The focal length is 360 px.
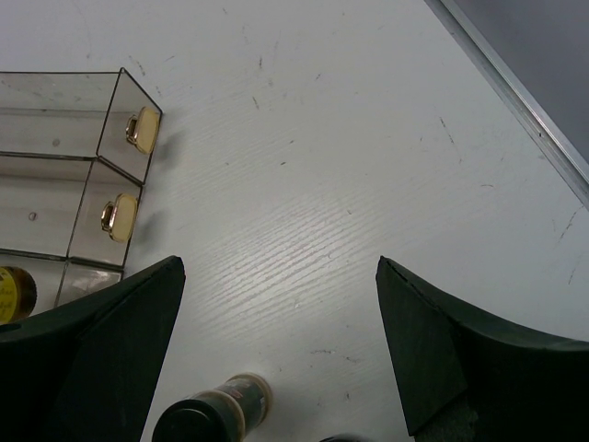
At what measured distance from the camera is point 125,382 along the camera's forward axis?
9.8 cm

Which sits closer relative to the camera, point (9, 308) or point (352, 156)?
point (9, 308)

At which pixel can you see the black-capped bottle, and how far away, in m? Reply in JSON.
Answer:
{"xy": [212, 414], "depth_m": 0.181}

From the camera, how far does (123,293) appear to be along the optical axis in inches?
3.97

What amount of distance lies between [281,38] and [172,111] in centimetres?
12.9

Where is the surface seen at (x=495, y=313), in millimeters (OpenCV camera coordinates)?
(149, 64, 265)

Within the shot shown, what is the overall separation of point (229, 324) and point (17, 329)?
22.7 cm

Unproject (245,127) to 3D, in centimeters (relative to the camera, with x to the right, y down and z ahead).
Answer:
(-4.6, -9.2, 33.5)

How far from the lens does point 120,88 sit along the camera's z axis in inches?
11.27

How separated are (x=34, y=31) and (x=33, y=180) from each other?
18.6 centimetres

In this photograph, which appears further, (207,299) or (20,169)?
(20,169)

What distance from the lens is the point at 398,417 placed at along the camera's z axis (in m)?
0.259

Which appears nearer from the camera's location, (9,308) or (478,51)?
(9,308)

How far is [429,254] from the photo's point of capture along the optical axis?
0.926 ft

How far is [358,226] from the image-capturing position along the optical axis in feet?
0.972

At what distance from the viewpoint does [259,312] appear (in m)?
0.292

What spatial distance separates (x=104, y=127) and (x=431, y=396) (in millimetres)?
284

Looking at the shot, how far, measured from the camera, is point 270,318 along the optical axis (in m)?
0.290
